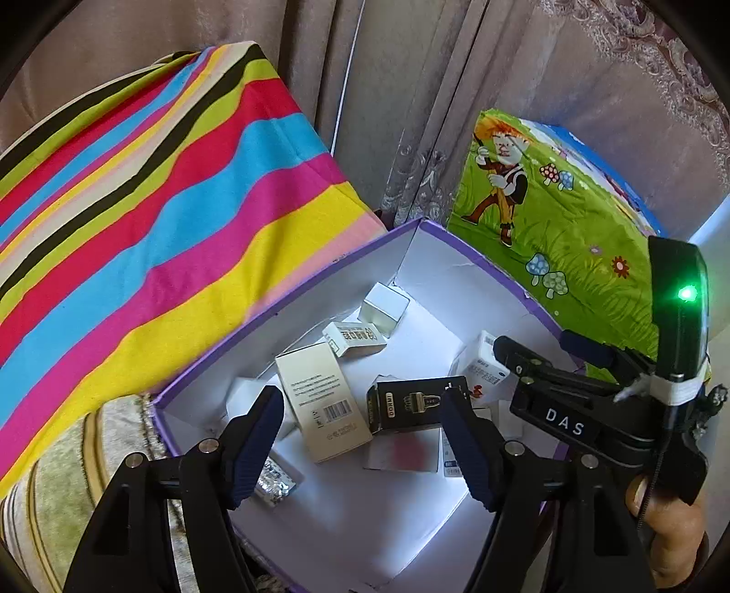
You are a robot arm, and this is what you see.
What depth would a depth sensor at the camera report for the beige barcoded carton @ (319, 406)? Answer in a sentence.
Answer:
The image puts the beige barcoded carton @ (319, 406) at a depth of 216 mm.
What depth would a depth sensor at the camera report for point (183, 188)? Answer in a sentence.
Answer:
Judging by eye, point (183, 188) is 210 mm from the camera.
Does the gap between the lens and point (493, 253) exceed 700 mm? Yes or no?
Answer:
no
What is the depth value of the striped cushion @ (150, 219)? Answer in a sentence.
Answer:
In camera coordinates, the striped cushion @ (150, 219) has a depth of 208 mm.
From this vantage point, how far off is the black box @ (410, 403)? Answer in a sentence.
Answer:
The estimated depth of the black box @ (410, 403) from the camera is 208 mm.
Give the depth of point (206, 425) relative to the camera. Answer in a sentence.
Answer:
Point (206, 425) has a depth from the camera of 212 mm.
